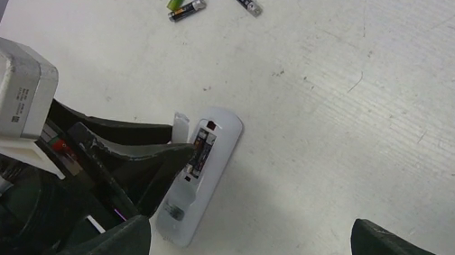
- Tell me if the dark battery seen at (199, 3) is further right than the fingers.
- No.
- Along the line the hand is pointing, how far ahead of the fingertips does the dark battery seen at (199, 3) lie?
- 286mm.
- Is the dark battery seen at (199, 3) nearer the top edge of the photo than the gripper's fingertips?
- Yes.
